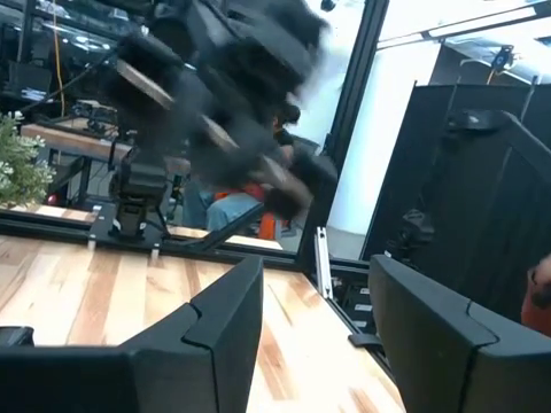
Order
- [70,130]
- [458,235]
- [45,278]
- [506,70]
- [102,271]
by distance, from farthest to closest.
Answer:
[506,70] > [458,235] > [70,130] > [102,271] > [45,278]

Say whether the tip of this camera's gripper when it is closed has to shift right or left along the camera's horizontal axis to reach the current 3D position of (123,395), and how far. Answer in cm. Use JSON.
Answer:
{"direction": "left", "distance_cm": 2.8}

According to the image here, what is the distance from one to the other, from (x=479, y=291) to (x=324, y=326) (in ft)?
6.299

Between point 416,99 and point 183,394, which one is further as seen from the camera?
point 416,99

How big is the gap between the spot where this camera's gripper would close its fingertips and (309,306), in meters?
0.543

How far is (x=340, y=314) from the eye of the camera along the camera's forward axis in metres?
0.627

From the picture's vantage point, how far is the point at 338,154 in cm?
71.6

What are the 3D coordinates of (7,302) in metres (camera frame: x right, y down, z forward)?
(-0.315, 0.113, 0.440)

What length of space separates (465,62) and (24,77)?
13.621ft

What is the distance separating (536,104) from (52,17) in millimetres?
3941

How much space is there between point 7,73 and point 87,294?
3.896 m

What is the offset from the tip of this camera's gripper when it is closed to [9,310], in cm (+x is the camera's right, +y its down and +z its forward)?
(-31.7, 9.9, 31.9)

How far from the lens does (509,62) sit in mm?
3413

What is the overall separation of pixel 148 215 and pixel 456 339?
690mm

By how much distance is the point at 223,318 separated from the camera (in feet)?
0.226

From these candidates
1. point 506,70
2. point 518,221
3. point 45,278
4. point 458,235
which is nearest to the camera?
point 45,278

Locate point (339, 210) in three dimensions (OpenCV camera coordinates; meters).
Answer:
(0.637, 0.040, 3.694)

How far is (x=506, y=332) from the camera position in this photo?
60mm

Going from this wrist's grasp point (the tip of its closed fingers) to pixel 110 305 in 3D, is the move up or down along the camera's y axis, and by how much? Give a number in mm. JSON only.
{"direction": "down", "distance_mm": 109}

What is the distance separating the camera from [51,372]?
3.5cm

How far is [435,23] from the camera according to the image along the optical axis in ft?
10.214

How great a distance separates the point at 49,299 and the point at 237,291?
0.482m

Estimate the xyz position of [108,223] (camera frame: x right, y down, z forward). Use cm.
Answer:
(-30.7, 3.1, 69.0)

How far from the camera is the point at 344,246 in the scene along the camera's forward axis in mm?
3387

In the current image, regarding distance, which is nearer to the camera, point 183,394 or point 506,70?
point 183,394

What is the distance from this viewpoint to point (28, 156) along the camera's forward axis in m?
0.491

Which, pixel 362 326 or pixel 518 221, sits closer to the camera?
pixel 362 326
